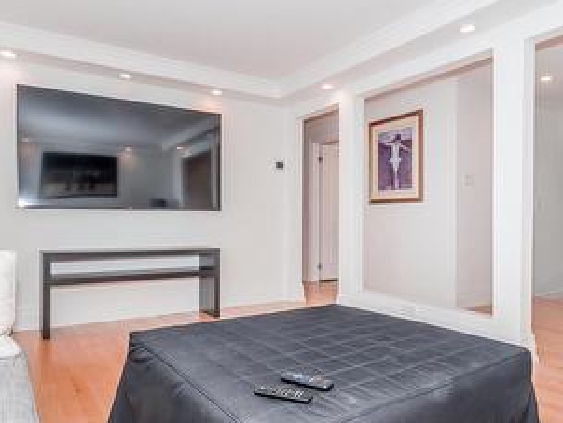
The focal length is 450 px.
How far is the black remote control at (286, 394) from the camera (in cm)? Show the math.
Edges: (254, 389), (312, 398)
Actual span parallel to the image plane ≈ 16.8 cm
Span in pixels = √((312 - 254)² + (398 - 389)²) = 59 px
Depth = focal length × actual span / span in pixels = 450 × 16.8 / 59 = 128.1 cm
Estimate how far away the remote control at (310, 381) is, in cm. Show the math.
Edges: (280, 374), (333, 387)
Actual span parallel to the image plane ≈ 16.5 cm
Span in pixels = √((333 - 280)² + (387 - 374)²) = 55 px
Depth = focal length × actual span / span in pixels = 450 × 16.5 / 55 = 135.0 cm
